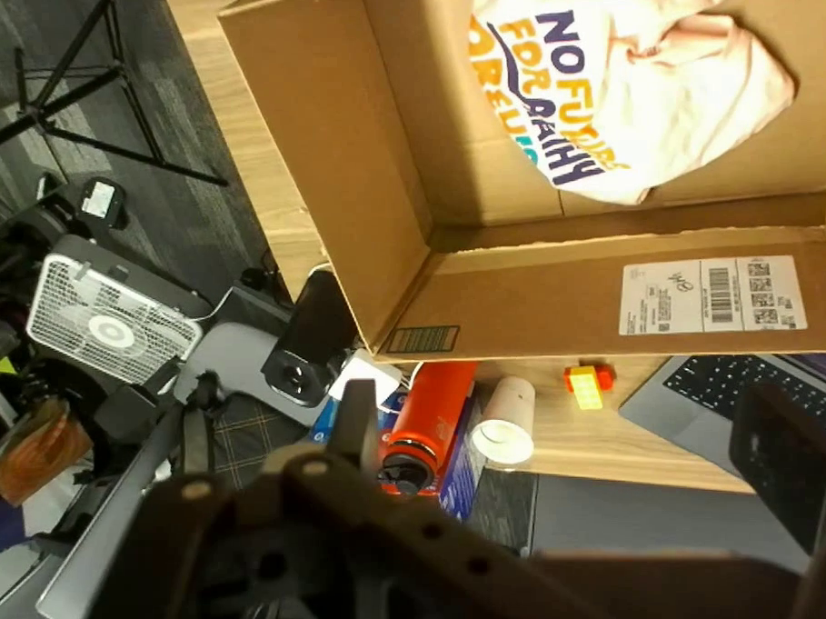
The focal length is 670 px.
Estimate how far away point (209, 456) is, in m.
1.543
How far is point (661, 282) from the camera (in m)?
0.640
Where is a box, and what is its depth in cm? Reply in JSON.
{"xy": [530, 293], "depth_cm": 68.9}
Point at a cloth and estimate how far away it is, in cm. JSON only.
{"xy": [655, 115], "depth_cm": 65.3}
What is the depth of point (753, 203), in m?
0.724
